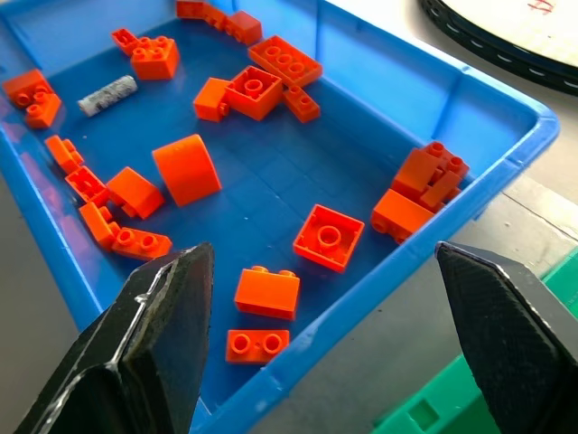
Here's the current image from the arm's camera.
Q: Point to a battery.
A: (107, 95)
